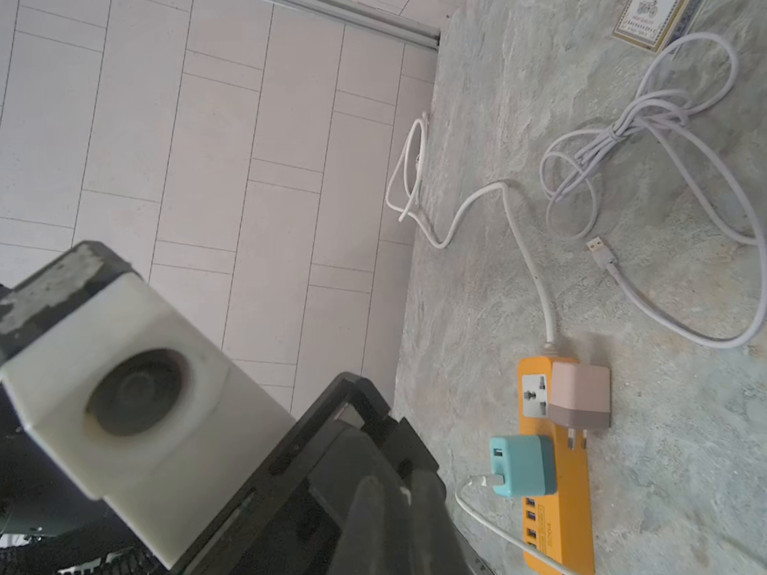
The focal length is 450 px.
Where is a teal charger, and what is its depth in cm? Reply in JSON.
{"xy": [520, 454], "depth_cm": 36.1}
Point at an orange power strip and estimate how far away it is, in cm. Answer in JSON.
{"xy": [557, 516], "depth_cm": 35.8}
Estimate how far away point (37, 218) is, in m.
0.72
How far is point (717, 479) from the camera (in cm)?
27.8
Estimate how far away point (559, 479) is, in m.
0.36
